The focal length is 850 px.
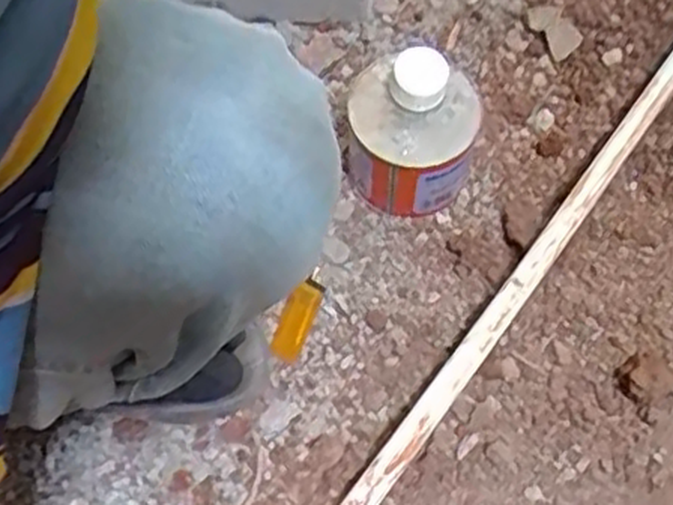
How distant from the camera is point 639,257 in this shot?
25.84 inches

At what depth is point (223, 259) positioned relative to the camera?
9.73 inches

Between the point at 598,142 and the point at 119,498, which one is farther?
the point at 598,142

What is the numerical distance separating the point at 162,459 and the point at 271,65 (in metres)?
0.409

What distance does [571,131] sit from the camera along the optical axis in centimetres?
70.0

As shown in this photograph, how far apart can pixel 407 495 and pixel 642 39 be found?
1.397ft

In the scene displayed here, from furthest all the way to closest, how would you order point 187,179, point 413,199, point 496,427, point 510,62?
point 510,62
point 413,199
point 496,427
point 187,179

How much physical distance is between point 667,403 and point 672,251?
0.415 ft

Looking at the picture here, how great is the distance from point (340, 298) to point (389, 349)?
0.197ft

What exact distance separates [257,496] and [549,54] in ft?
1.423

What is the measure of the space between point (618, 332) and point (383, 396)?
17.8cm

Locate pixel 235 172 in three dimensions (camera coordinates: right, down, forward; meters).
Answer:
(-0.029, -0.023, 0.244)

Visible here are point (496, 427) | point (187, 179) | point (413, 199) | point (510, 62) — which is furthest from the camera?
point (510, 62)

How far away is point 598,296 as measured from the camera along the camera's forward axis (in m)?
0.635

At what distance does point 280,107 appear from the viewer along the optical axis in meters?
0.266

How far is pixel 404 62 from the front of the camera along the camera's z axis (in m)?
0.607

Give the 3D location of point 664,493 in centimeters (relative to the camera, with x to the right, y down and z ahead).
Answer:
(23.2, 17.0, 59.7)

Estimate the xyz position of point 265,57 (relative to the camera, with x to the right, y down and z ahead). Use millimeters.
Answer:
(-23, -62, 274)

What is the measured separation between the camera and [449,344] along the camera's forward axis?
0.635 meters

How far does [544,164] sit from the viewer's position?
27.12 inches

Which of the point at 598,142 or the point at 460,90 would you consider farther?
the point at 598,142

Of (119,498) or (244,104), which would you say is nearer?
(244,104)

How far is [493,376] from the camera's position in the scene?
0.618m
